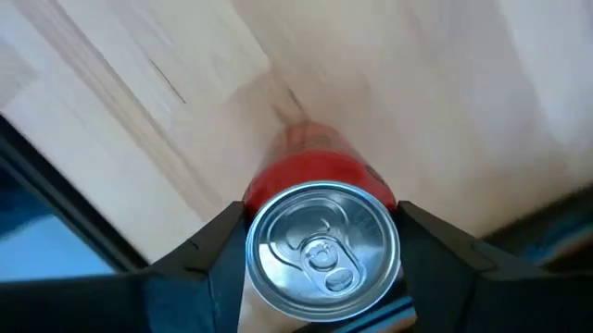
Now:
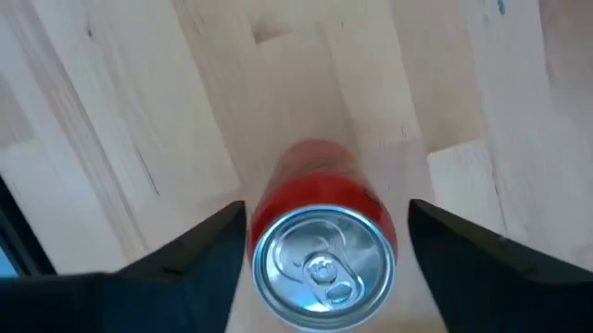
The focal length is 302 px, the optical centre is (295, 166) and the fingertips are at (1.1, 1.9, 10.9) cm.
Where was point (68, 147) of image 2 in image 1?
[74, 77]
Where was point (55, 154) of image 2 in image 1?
[64, 89]
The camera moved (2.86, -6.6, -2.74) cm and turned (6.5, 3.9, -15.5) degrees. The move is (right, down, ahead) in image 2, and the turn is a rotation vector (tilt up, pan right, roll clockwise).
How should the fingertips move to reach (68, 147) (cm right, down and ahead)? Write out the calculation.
In image 1: (74, 77)
Lens distortion: small
Without the rotation = (74, 77) rotated by (-6.5, -3.9, 15.5) degrees = (79, 51)
Disparity in y = 51 − 147 = -96 px
Pixels from centre = 51 − 166 = -115 px
Depth = (focal length × move down − pixels from centre × move ahead) ÷ disparity = (302 × (-6.6) − (-115) × (-2.74)) ÷ (-96) = (-1993.2 − 315.1) ÷ (-96) = -2308.3 ÷ (-96) = 24.0 cm
Right of the camera ≈ -18.3 cm
Down from the camera ≈ -1.5 cm
From the fingertips = (right, down, depth) − fingertips = (-18.3, -1.5, 24.0) − (1.1, 1.9, 10.9) = (-19.4, -3.4, 13.1) cm
Between the fingers? no
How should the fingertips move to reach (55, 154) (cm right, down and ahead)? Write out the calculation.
In image 1: (64, 89)
Lens distortion: small
Without the rotation = (64, 89) rotated by (-6.5, -3.9, 15.5) degrees = (64, 59)
Disparity in y = 59 − 154 = -95 px
Pixels from centre = 59 − 166 = -107 px
Depth = (focal length × move down − pixels from centre × move ahead) ÷ disparity = (302 × (-6.6) − (-107) × (-2.74)) ÷ (-95) = (-1993.2 − 293.18) ÷ (-95) = -2286.38 ÷ (-95) = 24.1 cm
Right of the camera ≈ -19.5 cm
Down from the camera ≈ -1.0 cm
From the fingertips = (right, down, depth) − fingertips = (-19.5, -1.0, 24.1) − (1.1, 1.9, 10.9) = (-20.6, -2.9, 13.2) cm
Between the fingers? no
